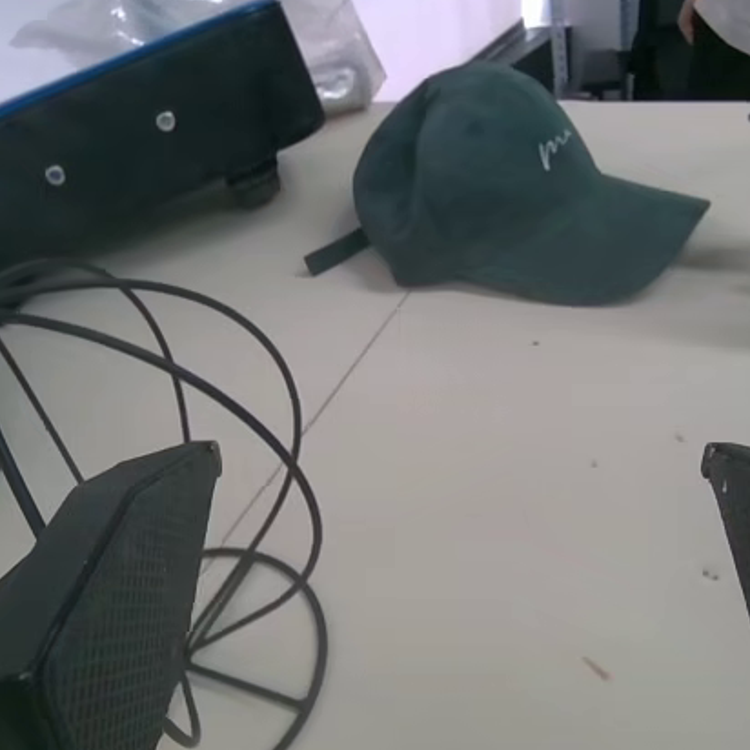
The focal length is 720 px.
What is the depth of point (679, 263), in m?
0.48
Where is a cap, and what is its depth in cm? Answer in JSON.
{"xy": [525, 190], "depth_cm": 47.6}
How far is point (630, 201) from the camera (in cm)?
48.8
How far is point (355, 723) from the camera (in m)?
0.27
